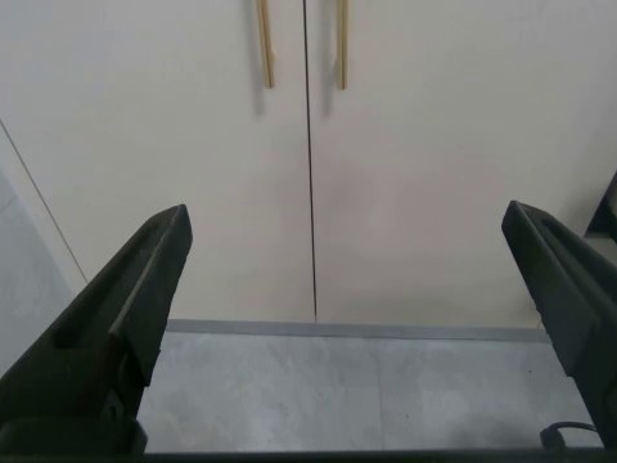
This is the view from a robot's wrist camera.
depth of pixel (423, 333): 77 cm.
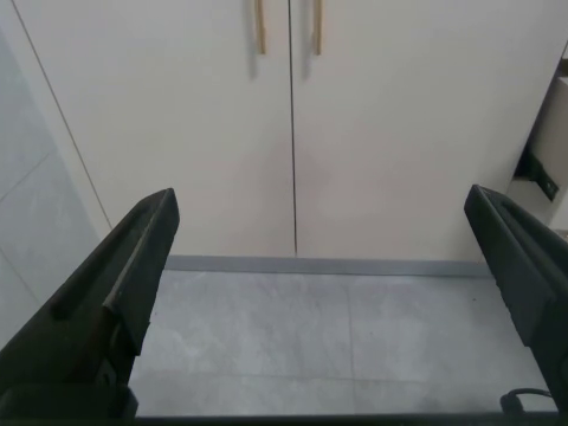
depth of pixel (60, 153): 63 cm.
